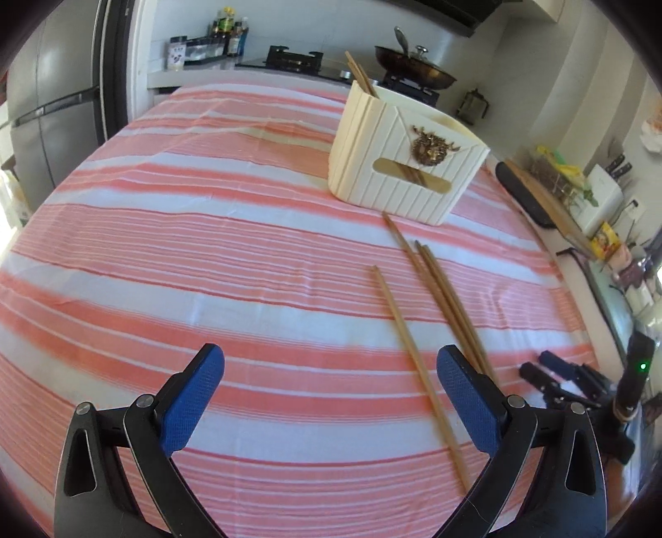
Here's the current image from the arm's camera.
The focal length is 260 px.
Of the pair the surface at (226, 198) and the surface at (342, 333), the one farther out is the surface at (226, 198).
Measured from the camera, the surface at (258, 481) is 10 centimeters away.
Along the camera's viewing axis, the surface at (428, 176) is 25 centimeters out.
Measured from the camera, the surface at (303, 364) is 16 centimeters away.
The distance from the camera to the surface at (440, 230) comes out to 30 centimeters.
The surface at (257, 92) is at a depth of 48 centimeters.
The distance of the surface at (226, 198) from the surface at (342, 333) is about 17 centimeters.
